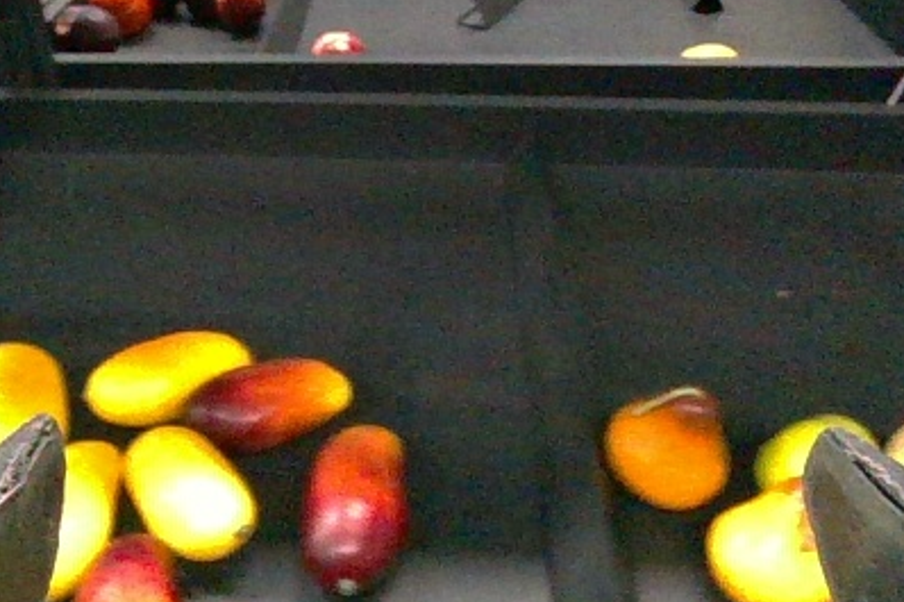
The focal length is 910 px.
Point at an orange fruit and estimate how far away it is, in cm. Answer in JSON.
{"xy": [664, 446], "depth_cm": 58.2}
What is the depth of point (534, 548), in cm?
56.8
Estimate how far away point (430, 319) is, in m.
0.773
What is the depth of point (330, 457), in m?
0.585
